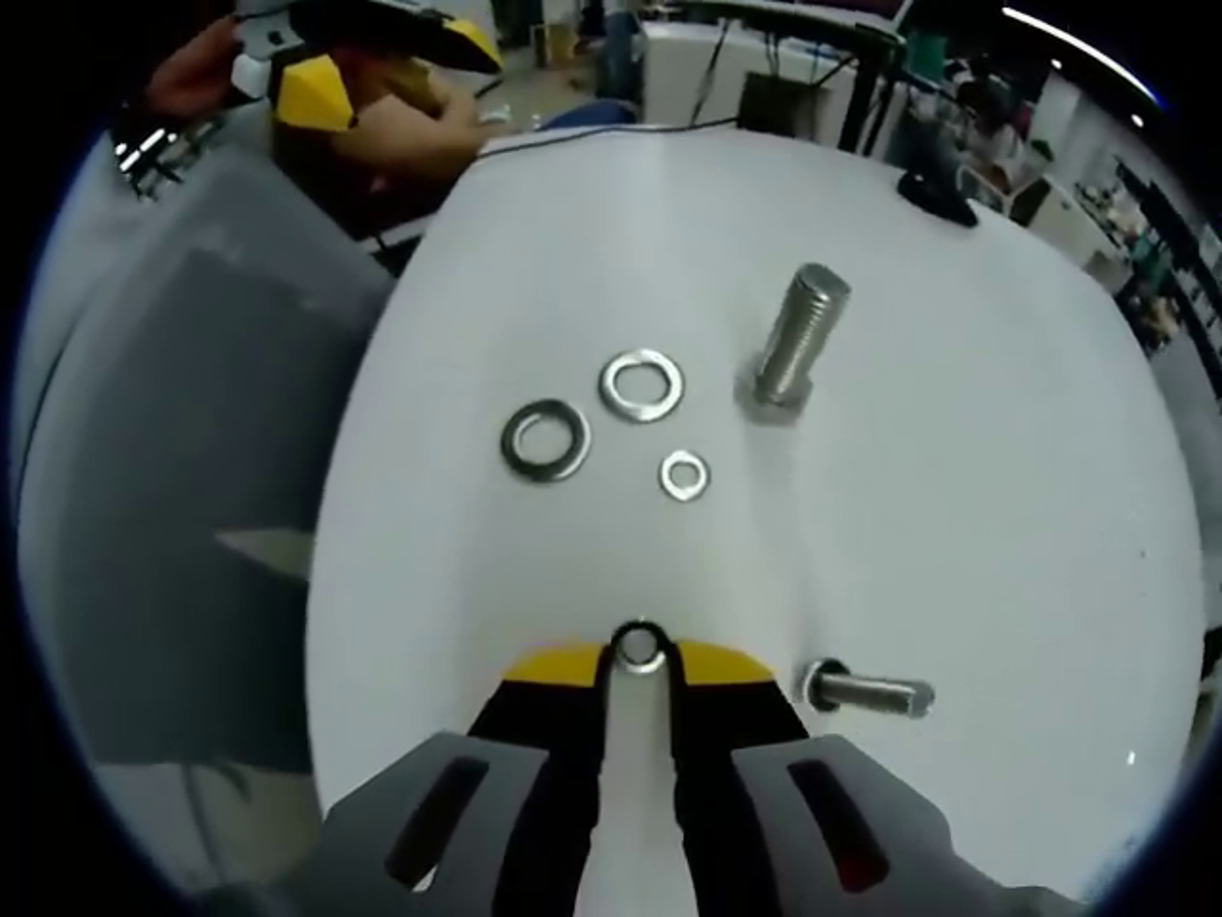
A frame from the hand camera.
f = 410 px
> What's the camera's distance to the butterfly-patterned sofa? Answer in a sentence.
I can't see the butterfly-patterned sofa here.
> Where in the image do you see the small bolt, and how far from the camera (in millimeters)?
(867, 694), 84 millimetres
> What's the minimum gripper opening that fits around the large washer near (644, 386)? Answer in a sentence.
To fit around the large washer near (644, 386), the fingers should spread 36 millimetres.
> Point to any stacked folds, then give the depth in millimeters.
I can't find the stacked folds in this picture.
